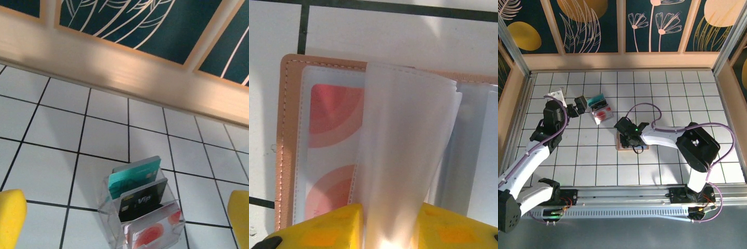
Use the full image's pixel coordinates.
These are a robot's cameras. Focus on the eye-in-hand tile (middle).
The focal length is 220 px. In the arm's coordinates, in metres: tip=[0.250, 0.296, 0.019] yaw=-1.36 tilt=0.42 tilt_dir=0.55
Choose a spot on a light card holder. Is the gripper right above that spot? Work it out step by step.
Light card holder: at (285, 137)
Where the gripper would land: (386, 213)
Error right in the picture ≈ -0.049 m
Error up in the picture ≈ 0.033 m
Picture right, in the arm's axes = (cos(yaw), sin(yaw)) = (cos(-1.36), sin(-1.36)) = (0.209, -0.978)
Picture up, in the arm's axes = (-sin(yaw), cos(yaw)) = (0.978, 0.209)
Move = error right × picture right + error up × picture up = -0.049 × (0.209, -0.978) + 0.033 × (0.978, 0.209) = (0.022, 0.055) m
New position = tip + move = (0.250, 0.296) + (0.022, 0.055) = (0.272, 0.351) m
Length of the move = √(0.022² + 0.055²) = 0.059 m
Lined up (within 0.02 m)? 0.059 ≥ 0.02, so no
